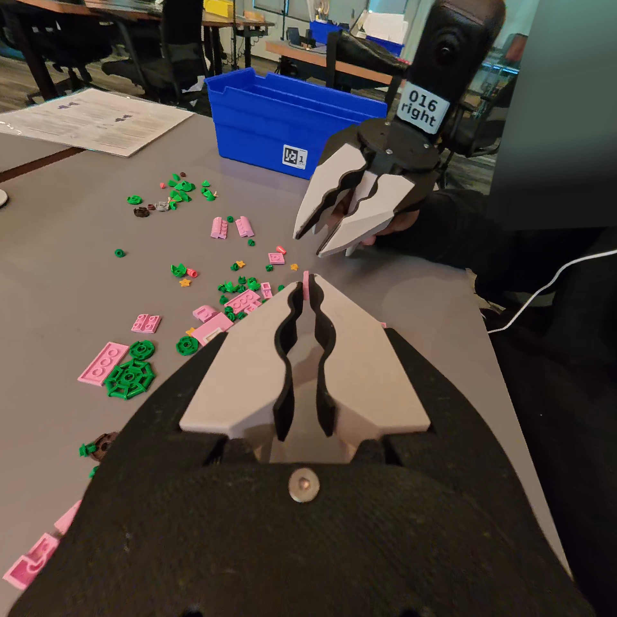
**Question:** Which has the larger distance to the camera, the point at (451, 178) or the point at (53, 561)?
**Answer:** the point at (451, 178)

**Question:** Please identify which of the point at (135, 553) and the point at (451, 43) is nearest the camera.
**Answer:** the point at (135, 553)

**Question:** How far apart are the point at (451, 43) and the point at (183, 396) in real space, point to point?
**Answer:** approximately 252 millimeters

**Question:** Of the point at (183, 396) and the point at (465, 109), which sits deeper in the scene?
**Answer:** the point at (465, 109)

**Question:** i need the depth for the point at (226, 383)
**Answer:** approximately 75 millimeters

